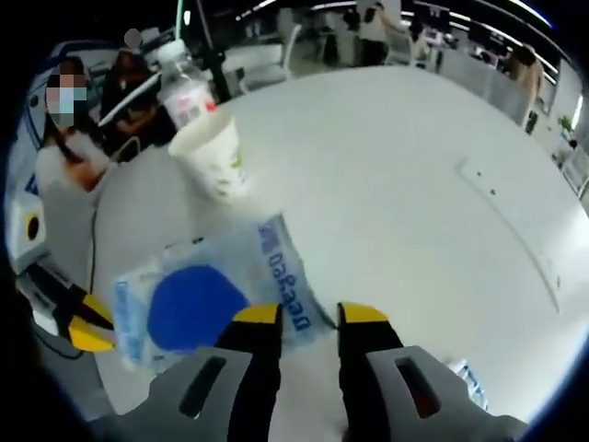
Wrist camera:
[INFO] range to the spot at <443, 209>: 16.4 centimetres
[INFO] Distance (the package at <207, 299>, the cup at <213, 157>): 11.5 centimetres
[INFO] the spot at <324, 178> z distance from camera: 20.3 centimetres
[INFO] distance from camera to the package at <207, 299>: 13.0 centimetres
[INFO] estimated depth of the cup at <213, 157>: 14.3 centimetres
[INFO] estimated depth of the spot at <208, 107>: 17.6 centimetres
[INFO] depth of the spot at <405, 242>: 15.1 centimetres
